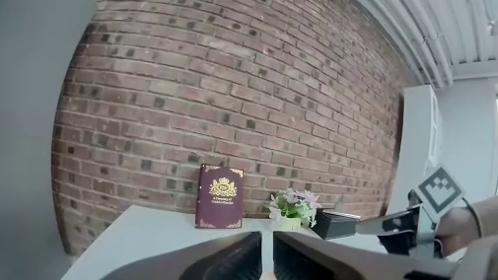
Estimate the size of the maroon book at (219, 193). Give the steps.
Physical span ~ 21.6 cm
Opposite edges: (218, 228), (220, 167)
Span in pixels = sqrt((220 - 218)**2 + (228 - 167)**2) = 61 px
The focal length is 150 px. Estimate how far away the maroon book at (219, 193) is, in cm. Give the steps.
Depth = focal length * physical span / span in pixels = 150 * 21.6 / 61 = 53.1 cm
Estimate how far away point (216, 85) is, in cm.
53.7
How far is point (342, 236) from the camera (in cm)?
58.0
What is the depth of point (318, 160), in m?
0.76
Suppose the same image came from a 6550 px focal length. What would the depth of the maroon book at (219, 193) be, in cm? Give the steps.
Depth = focal length * physical span / span in pixels = 6550 * 21.6 / 61 = 2319.3 cm
